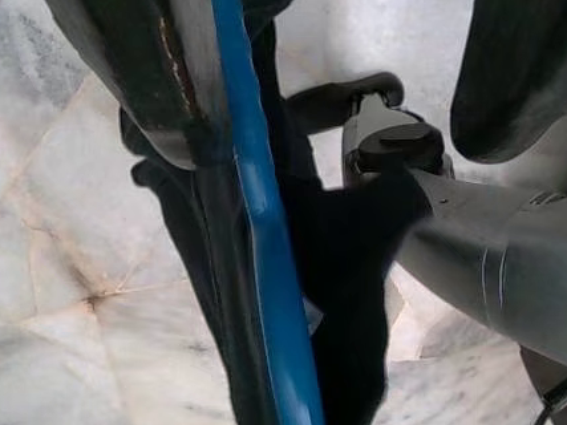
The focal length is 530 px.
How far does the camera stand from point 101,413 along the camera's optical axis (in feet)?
3.31

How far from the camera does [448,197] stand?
368 millimetres

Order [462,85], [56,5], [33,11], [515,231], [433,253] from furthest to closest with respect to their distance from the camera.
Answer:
[33,11], [433,253], [515,231], [462,85], [56,5]

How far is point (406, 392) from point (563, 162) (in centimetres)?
54.8

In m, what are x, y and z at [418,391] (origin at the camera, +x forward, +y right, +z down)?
(1.098, 0.282, 0.372)

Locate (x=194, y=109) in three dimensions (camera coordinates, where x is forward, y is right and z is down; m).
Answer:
(0.078, -0.013, -0.015)

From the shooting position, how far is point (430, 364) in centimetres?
106.3

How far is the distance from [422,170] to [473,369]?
79.8 cm

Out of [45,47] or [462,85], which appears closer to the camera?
[462,85]

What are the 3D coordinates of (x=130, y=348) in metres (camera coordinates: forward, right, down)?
(0.947, -0.270, 0.241)

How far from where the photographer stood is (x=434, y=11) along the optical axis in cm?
73.6

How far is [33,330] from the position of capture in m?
0.90

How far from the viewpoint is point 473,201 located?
13.65 inches

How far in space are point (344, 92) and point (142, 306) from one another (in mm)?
493

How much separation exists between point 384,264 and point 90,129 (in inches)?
27.99

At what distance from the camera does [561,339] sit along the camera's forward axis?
0.28 m

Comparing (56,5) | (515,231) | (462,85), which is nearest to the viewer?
(56,5)

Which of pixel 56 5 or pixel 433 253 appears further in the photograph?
pixel 433 253

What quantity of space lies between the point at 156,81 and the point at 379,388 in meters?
0.09

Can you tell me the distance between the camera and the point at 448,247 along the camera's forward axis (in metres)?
0.34

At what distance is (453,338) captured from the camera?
3.383ft

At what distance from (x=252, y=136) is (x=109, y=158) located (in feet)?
2.36

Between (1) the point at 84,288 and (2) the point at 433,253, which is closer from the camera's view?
(2) the point at 433,253
